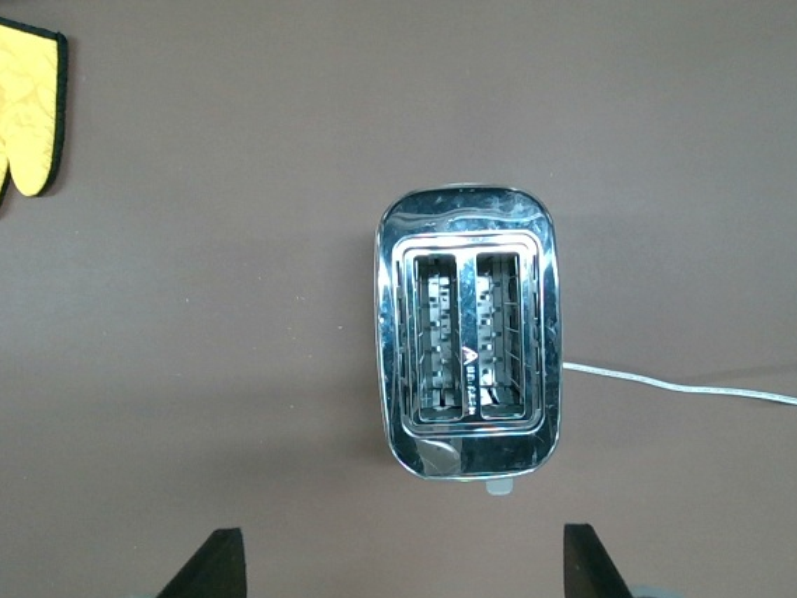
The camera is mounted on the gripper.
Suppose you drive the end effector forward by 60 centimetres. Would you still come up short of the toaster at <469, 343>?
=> No.
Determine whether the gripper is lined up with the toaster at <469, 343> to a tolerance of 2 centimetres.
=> No.
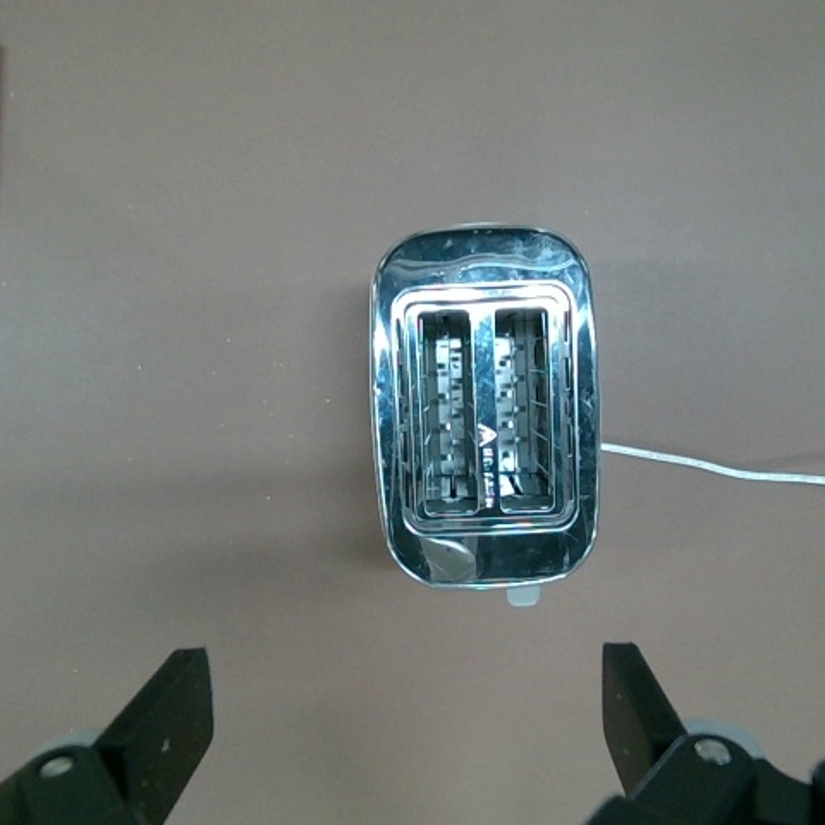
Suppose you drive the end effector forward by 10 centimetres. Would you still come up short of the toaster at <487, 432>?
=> Yes.
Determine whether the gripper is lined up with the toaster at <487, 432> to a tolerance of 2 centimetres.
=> No.
